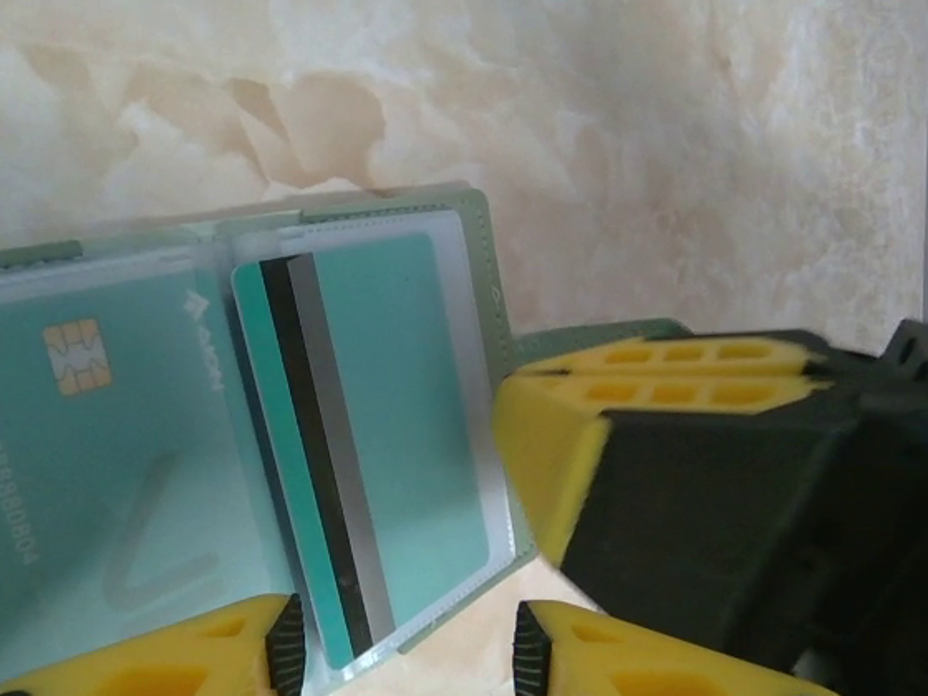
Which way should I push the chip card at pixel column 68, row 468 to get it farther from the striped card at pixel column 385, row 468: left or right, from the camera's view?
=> Left.
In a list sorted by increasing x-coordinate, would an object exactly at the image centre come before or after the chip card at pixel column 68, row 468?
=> After.
